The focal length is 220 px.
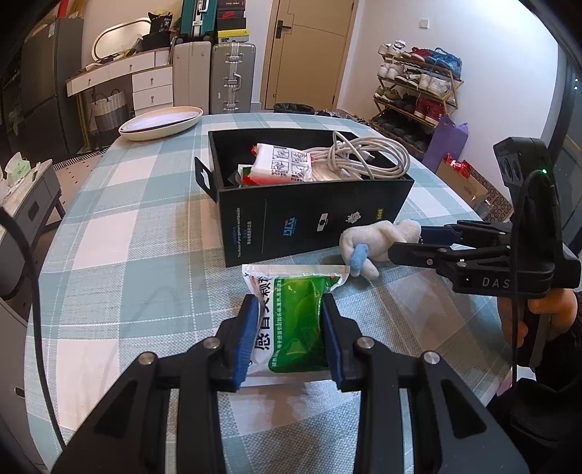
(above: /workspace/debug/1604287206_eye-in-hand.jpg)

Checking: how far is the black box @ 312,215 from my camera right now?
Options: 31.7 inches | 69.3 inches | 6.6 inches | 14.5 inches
6.6 inches

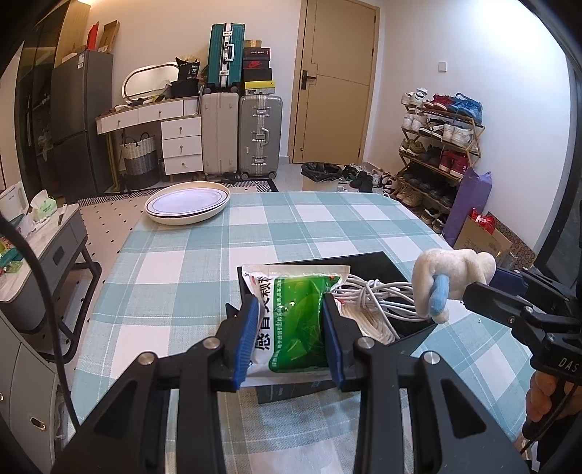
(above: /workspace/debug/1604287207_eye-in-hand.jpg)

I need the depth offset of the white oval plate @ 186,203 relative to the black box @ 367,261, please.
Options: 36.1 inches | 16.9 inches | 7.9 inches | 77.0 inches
7.9 inches

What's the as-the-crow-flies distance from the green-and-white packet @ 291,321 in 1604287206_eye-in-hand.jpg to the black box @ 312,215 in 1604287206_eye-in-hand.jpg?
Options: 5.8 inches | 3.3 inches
3.3 inches

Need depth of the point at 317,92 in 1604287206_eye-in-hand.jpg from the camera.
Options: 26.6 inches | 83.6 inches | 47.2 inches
83.6 inches

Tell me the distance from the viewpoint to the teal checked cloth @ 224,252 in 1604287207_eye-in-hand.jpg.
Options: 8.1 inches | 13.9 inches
13.9 inches

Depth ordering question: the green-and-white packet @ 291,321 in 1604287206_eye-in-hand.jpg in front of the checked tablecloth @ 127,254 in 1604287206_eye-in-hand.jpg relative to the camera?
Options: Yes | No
Yes

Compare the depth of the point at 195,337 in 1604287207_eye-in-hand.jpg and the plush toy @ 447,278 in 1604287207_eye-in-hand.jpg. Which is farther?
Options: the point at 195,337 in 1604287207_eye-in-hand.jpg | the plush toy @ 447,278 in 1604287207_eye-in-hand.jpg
the point at 195,337 in 1604287207_eye-in-hand.jpg

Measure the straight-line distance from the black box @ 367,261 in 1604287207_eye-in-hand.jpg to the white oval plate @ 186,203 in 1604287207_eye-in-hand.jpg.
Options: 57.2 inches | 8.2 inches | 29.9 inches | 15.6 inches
15.6 inches

